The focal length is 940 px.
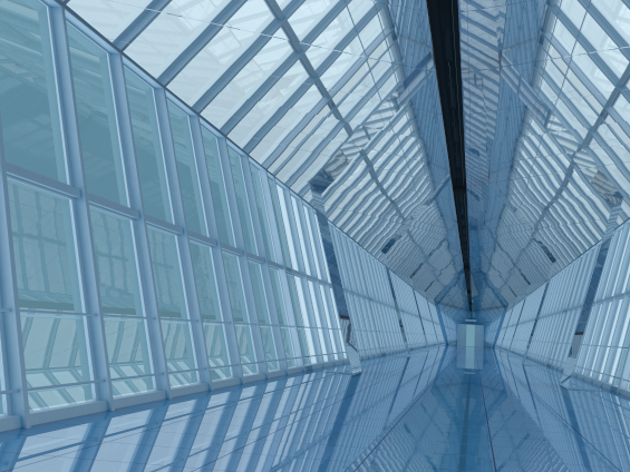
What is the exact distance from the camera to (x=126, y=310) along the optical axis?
96.8 feet

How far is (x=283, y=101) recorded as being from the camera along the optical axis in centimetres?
1369

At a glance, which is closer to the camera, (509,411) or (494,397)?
(509,411)

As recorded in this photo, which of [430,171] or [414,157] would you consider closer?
[414,157]

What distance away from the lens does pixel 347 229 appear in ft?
116

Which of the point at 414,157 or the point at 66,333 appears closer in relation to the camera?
the point at 414,157

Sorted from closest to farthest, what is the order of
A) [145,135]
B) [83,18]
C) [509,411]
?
1. [83,18]
2. [509,411]
3. [145,135]

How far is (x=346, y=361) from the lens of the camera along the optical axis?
899 inches

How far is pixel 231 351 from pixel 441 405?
397cm

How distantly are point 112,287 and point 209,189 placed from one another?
13.9 metres

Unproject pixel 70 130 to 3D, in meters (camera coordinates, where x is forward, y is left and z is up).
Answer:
(11.08, 2.82, 1.23)

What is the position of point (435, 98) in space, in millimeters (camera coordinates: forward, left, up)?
(10953, -1405, 1587)

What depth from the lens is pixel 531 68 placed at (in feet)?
32.4

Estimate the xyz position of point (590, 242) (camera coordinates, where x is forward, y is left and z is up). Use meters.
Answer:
(34.00, -9.75, -0.19)

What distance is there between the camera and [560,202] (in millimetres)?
21535

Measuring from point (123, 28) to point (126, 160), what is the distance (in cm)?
207

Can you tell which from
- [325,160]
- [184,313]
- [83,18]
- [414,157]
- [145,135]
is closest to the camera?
[83,18]

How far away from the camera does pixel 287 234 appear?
23.3 metres

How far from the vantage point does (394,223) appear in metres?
28.0

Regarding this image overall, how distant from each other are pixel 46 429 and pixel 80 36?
101ft

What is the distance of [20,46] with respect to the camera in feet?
124

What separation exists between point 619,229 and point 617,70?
12.4m

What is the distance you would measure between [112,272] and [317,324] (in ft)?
31.5
